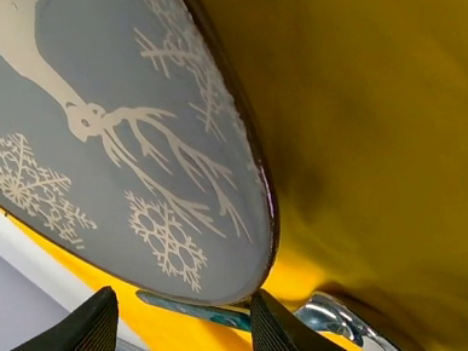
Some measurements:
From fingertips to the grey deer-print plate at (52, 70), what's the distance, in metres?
Around 0.075 metres to the grey deer-print plate at (52, 70).
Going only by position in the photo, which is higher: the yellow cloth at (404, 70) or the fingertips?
The yellow cloth at (404, 70) is higher in the photo.
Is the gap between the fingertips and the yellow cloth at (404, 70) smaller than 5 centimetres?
nope
